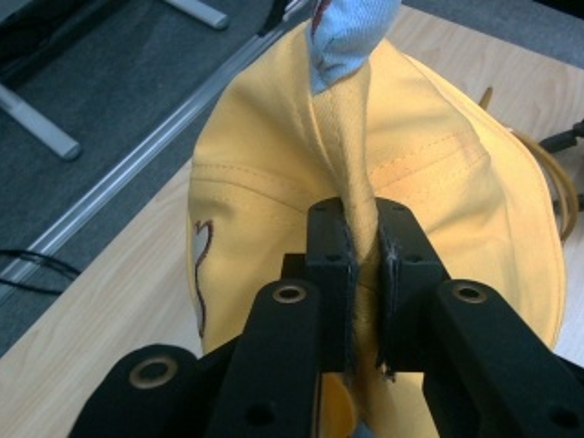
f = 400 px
### Please tell me the depth of point column 44, row 229 as seen from the camera. [m]
Approximately 1.273 metres

### Estimate the true distance between the yellow hat near column 407, row 154 and point column 327, row 112. [m]
Approximately 0.049 metres

### Order point column 19, row 418 and the yellow hat near column 407, row 154 by distance to the camera: which is closest?
The yellow hat near column 407, row 154

### Is point column 207, row 24 nearer the camera than point column 115, row 274, or is it the reverse?
Point column 115, row 274

### please estimate depth for point column 583, row 271
[m]
Approximately 0.407 metres

### quick q: point column 327, row 112 under 0.051 metres from the cam?
No

